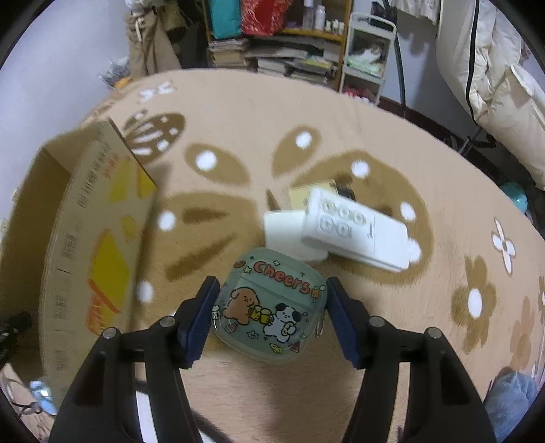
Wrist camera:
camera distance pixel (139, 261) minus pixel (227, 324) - 88 mm
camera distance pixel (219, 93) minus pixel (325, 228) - 145 mm
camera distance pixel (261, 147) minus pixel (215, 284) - 133 mm
